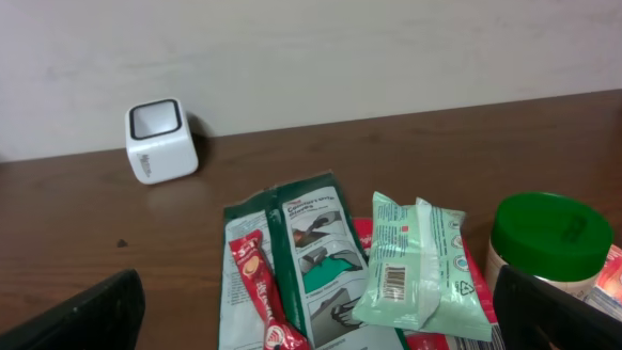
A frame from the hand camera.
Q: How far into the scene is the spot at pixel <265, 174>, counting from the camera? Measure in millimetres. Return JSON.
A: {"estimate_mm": 491}
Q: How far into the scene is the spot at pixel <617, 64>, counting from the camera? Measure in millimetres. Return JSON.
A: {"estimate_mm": 565}
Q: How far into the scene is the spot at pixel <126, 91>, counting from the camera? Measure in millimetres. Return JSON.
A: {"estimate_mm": 574}
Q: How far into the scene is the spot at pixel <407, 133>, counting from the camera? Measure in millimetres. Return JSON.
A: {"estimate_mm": 539}
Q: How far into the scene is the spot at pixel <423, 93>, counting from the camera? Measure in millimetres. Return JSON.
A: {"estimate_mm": 585}
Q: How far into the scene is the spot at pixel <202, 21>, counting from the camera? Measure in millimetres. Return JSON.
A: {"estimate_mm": 519}
